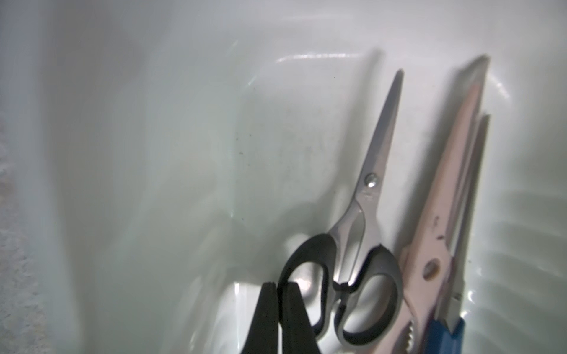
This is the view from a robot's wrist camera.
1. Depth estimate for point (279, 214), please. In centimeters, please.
9.0
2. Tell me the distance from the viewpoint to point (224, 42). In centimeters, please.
6.8
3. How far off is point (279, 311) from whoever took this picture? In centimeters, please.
8.3
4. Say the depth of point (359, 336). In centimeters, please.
9.9
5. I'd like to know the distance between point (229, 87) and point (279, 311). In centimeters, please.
8.6
